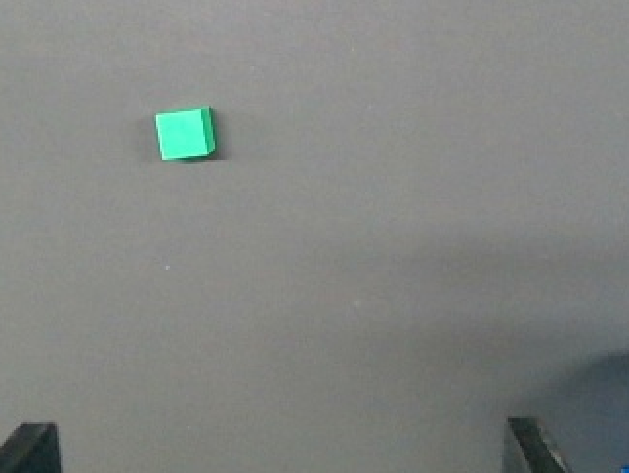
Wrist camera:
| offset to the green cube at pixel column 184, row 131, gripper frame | 10.2 cm to the left / 6.6 cm up / 41.8 cm forward |
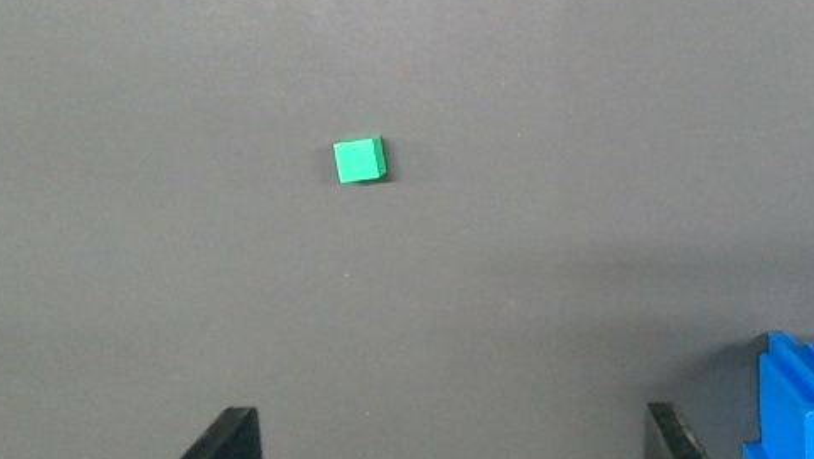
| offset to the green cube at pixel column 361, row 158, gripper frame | 10.9 cm to the left / 6.3 cm up / 41.9 cm forward |
